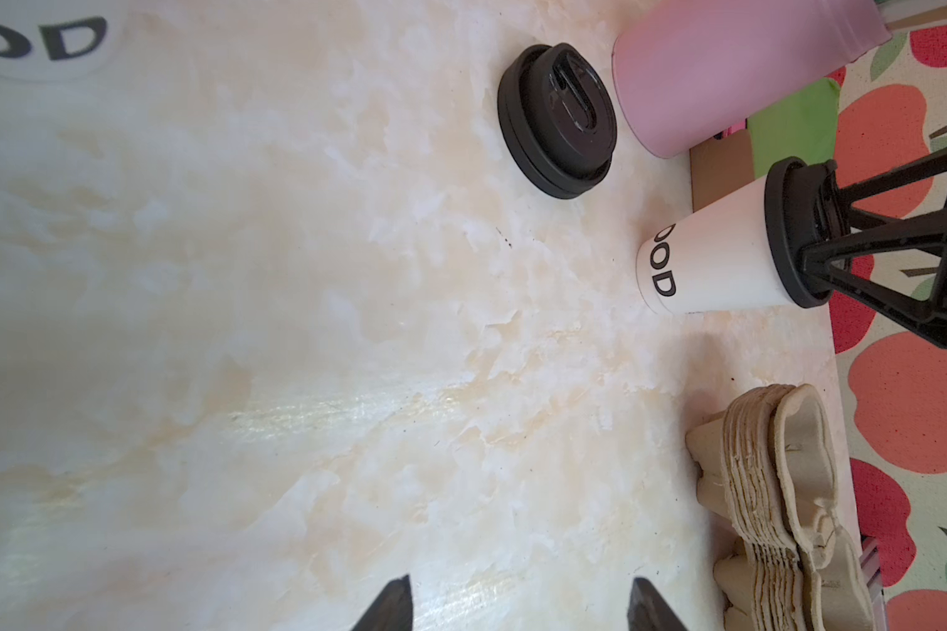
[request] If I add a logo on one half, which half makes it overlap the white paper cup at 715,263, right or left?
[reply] right
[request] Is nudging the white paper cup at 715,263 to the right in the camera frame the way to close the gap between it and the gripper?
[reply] no
